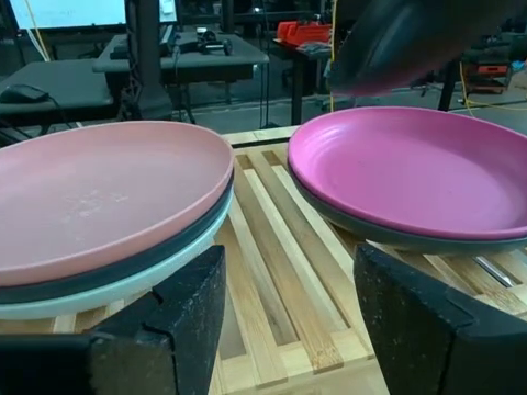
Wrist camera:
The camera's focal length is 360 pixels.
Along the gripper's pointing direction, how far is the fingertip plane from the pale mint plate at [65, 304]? 3.8 cm.
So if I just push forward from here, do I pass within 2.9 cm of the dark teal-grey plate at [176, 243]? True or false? False.
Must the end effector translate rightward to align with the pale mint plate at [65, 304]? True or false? False.
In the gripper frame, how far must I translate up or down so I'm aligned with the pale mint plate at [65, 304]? Down 4.7 cm.
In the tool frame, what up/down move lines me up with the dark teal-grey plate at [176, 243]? Down 2.9 cm.
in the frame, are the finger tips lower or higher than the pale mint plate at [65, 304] Higher.
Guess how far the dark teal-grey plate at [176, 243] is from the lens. 18.0 cm.
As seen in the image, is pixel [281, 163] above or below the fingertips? Above.
